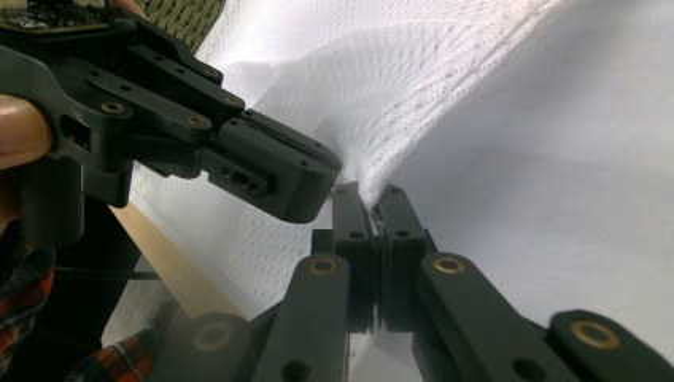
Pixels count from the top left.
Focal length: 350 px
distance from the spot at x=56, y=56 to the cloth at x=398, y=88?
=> approximately 11 cm
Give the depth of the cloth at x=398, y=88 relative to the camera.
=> approximately 13 cm
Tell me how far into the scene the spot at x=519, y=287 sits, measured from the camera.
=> approximately 13 cm
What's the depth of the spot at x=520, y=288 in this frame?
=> approximately 13 cm
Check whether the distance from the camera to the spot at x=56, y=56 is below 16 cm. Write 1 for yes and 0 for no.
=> 1
